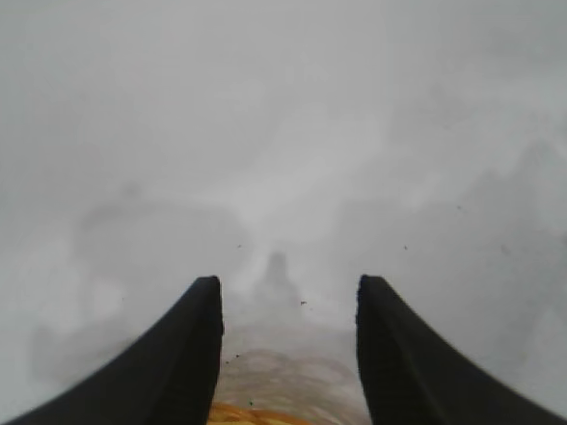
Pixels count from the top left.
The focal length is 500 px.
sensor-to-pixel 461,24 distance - 28 cm.
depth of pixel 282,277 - 25 cm.
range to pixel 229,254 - 25 cm.
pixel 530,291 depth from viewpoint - 26 cm.
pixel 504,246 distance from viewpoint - 26 cm.
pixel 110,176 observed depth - 25 cm.
